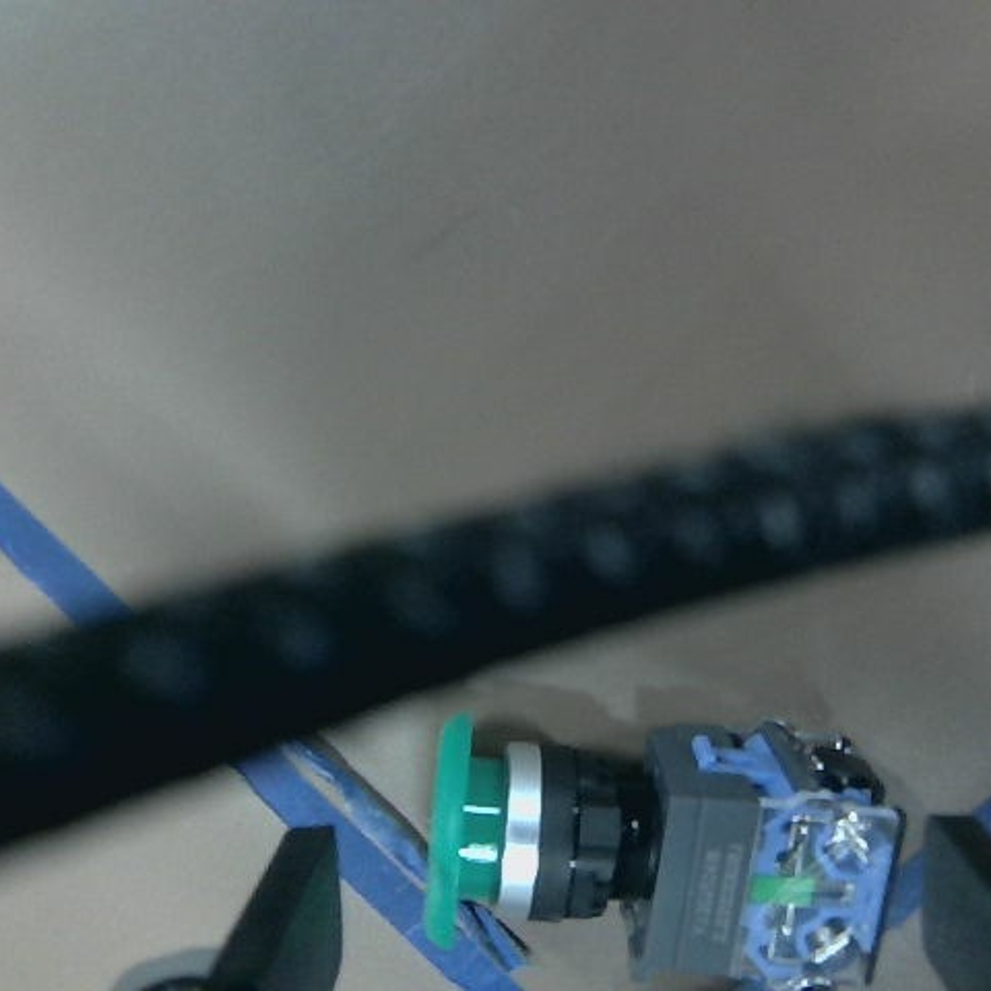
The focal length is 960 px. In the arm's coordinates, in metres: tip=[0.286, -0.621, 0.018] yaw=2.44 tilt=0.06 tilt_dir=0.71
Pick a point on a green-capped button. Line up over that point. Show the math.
Green-capped button: at (655, 870)
Where the gripper would land: (622, 834)
Error right in the picture ≈ 0.005 m
Error up in the picture ≈ -0.006 m
Picture right, in the arm's axes = (cos(yaw), sin(yaw)) = (cos(2.44), sin(2.44)) = (-0.764, 0.645)
Picture up, in the arm's axes = (-sin(yaw), cos(yaw)) = (-0.645, -0.764)
Move = error right × picture right + error up × picture up = 0.005 × (-0.764, 0.645) + (-0.006) × (-0.645, -0.764) = (0.000, 0.008) m
Target = tip + move = (0.286, -0.621) + (0.000, 0.008) = (0.286, -0.613) m
Distance to move = √(0.000² + 0.008²) = 0.008 m
Lined up before moving (within 0.02 m)? 0.008 < 0.02, so yes
